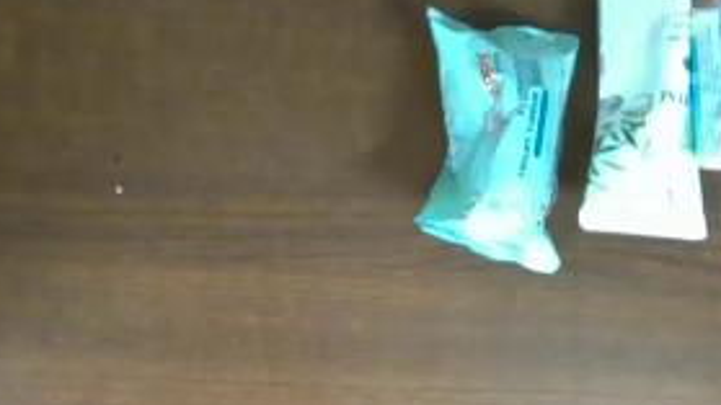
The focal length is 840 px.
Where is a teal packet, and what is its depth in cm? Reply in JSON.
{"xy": [507, 65], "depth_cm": 39.0}
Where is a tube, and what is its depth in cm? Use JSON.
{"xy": [644, 202], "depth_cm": 40.2}
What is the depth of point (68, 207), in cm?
40.5
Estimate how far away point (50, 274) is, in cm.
40.3
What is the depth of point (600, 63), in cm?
42.3
